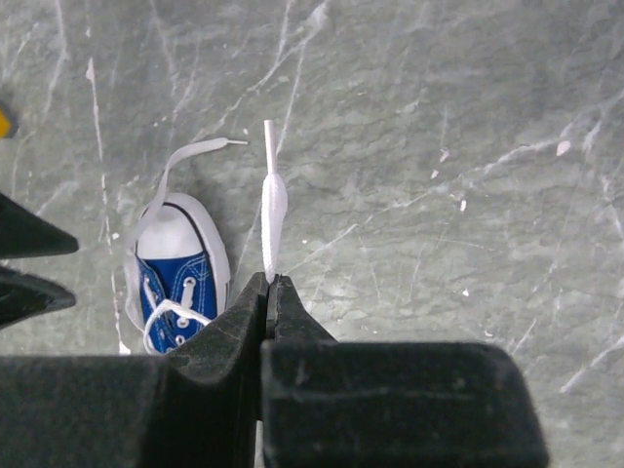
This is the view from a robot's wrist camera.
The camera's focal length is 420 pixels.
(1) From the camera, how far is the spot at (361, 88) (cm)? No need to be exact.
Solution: Around 33 centimetres
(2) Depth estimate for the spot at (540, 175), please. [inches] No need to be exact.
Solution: Around 12 inches
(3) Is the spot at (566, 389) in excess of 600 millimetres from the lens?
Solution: No
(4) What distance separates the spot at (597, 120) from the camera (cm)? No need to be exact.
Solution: Around 29 centimetres
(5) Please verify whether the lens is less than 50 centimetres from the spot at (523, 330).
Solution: Yes
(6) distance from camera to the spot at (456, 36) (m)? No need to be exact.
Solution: Around 0.31 metres
